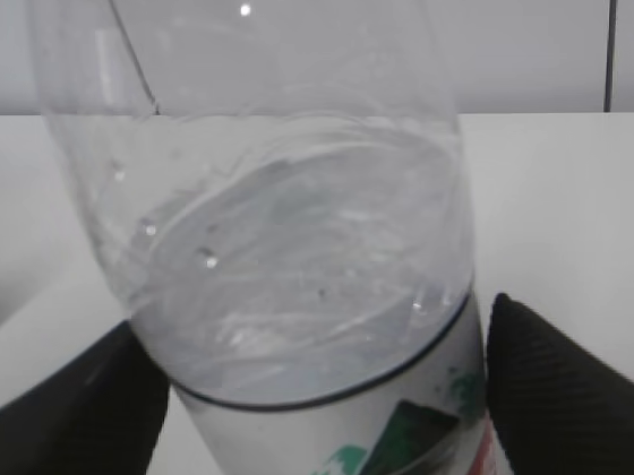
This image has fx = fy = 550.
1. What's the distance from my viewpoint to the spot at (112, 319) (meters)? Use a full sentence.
From the viewpoint of this photo, the spot at (112, 319) is 0.318 m away.
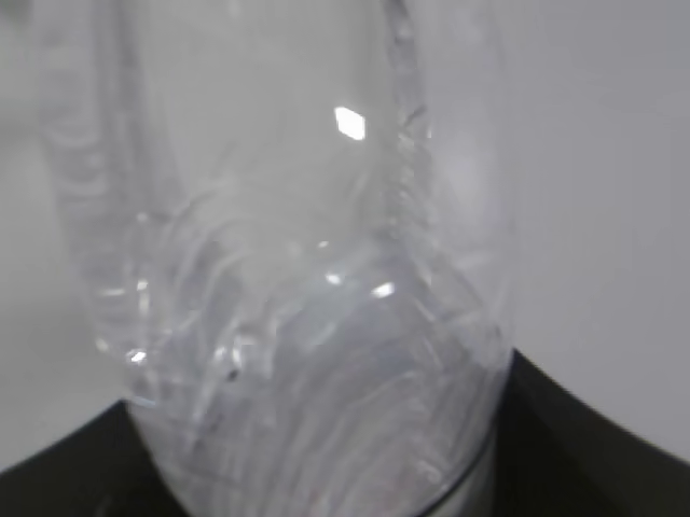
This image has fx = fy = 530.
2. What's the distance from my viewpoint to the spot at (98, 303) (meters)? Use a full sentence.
From the viewpoint of this photo, the spot at (98, 303) is 0.237 m away.
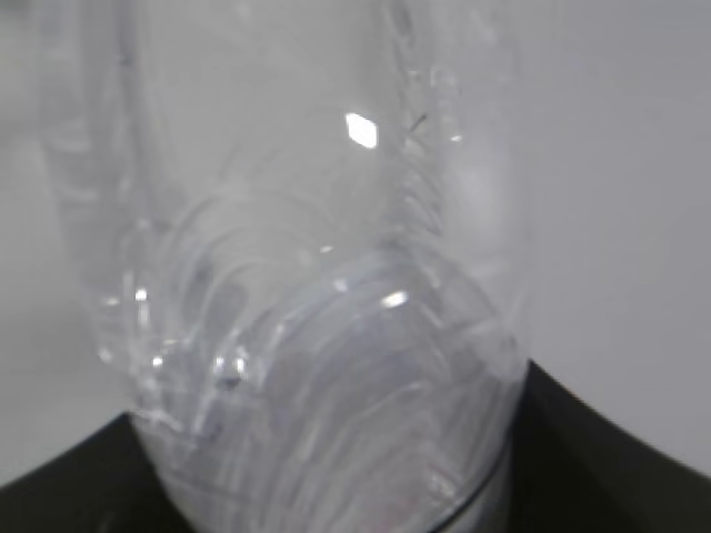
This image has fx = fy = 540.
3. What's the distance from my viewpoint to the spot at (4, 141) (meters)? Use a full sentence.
From the viewpoint of this photo, the spot at (4, 141) is 0.215 m away.
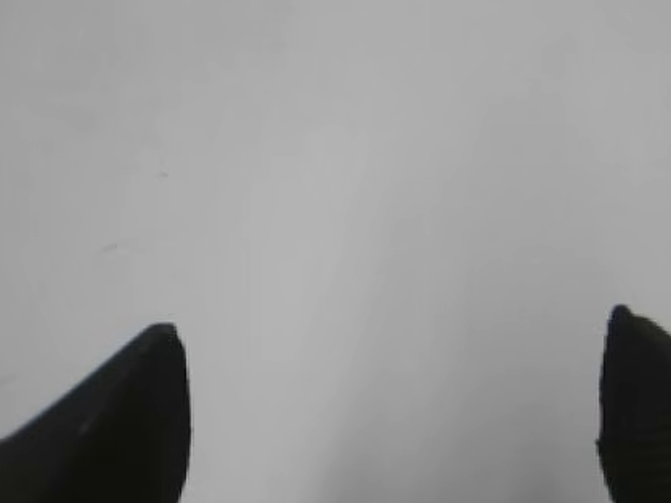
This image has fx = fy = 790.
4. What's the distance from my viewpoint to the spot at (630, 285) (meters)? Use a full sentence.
From the viewpoint of this photo, the spot at (630, 285) is 0.378 m away.
